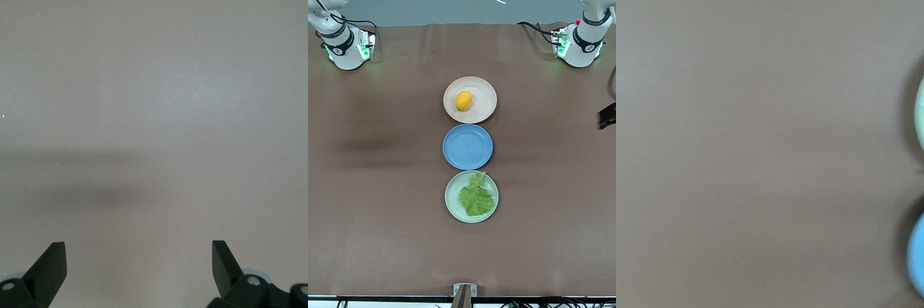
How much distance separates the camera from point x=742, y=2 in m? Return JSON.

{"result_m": 0.515}

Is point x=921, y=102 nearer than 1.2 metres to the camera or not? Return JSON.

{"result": true}

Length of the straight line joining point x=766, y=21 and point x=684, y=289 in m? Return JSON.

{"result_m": 0.383}

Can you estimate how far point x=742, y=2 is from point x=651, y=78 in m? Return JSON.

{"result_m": 0.149}

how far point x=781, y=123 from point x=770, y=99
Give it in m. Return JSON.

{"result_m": 0.034}

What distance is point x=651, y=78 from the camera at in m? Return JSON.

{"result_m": 0.516}

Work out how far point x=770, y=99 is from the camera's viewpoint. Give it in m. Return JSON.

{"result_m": 0.534}

